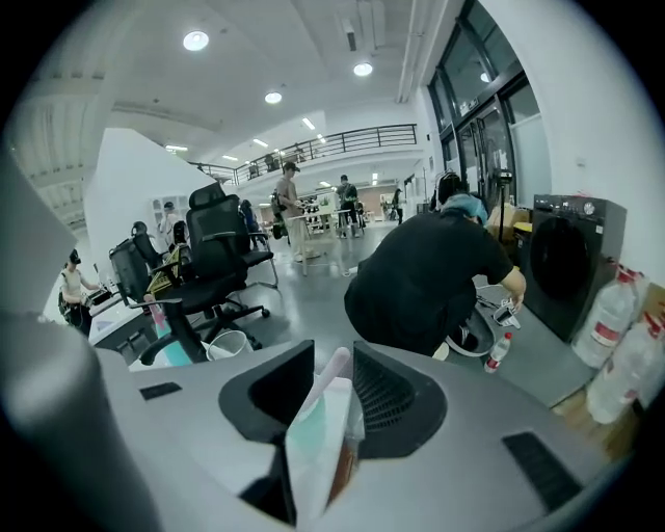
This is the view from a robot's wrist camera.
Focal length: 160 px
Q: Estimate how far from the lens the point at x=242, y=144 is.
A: 5.54 m
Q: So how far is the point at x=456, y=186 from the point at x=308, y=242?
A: 3.55 m
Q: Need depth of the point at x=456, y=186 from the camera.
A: 2.78 m
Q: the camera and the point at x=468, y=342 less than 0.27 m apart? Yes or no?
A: no
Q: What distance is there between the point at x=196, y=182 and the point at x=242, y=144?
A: 4.28 m
